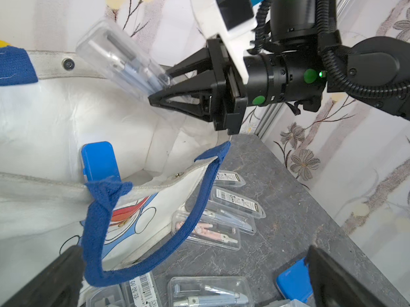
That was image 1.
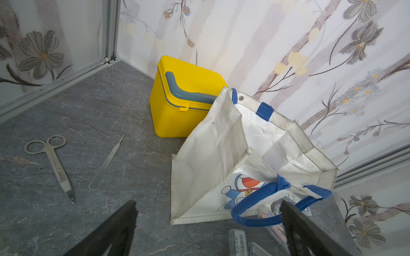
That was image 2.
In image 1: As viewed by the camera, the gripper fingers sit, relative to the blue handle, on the right.
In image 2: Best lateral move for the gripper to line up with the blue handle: right.
